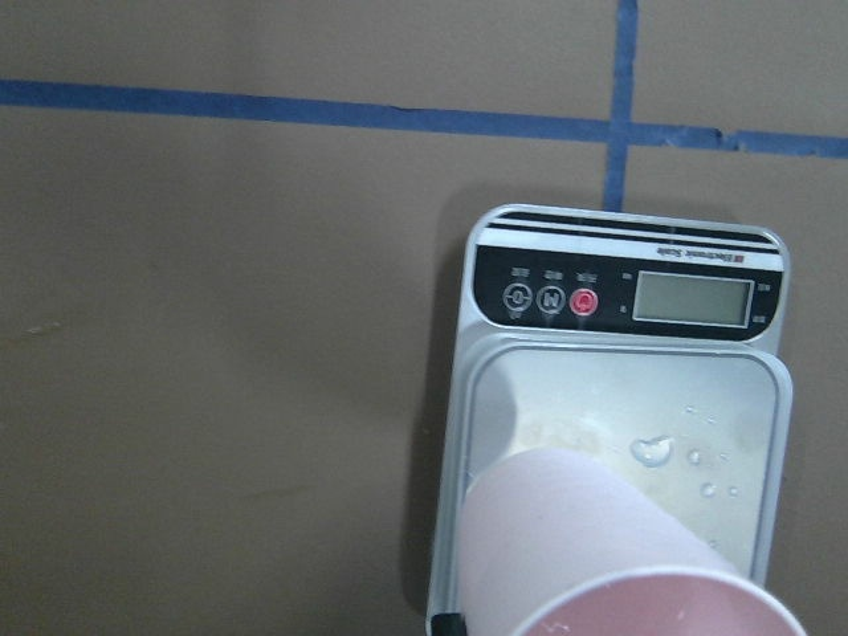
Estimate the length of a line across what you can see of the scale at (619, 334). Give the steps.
Real span ≈ 14.8 cm
Opposite edges: (448, 416), (783, 448)
Span in pixels = √((783 - 448)² + (448 - 416)²) = 337 px
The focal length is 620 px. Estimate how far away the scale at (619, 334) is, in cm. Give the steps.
Depth = focal length · real span / span in pixels = 620 · 14.8 / 337 = 27.2 cm
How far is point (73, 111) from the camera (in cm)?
24.5
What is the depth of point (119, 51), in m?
0.244
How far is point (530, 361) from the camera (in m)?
0.250
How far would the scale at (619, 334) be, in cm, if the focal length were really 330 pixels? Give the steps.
Depth = focal length · real span / span in pixels = 330 · 14.8 / 337 = 14.5 cm
